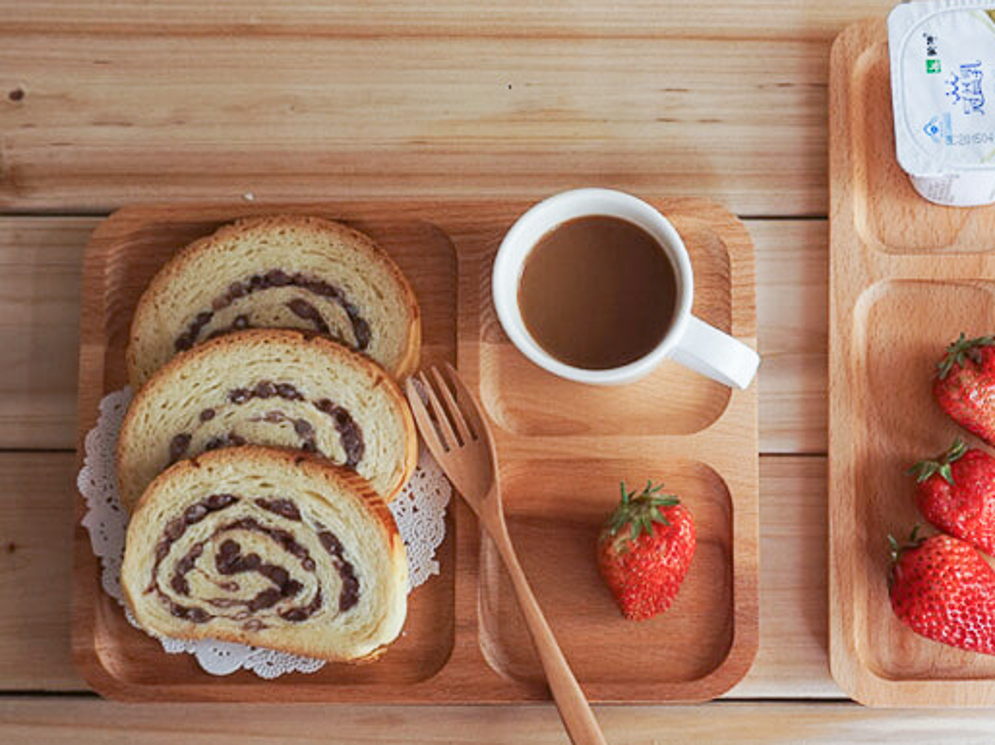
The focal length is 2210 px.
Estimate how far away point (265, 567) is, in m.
0.760
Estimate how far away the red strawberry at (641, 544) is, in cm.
76.2
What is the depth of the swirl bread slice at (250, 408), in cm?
76.3
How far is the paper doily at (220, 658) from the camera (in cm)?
77.7
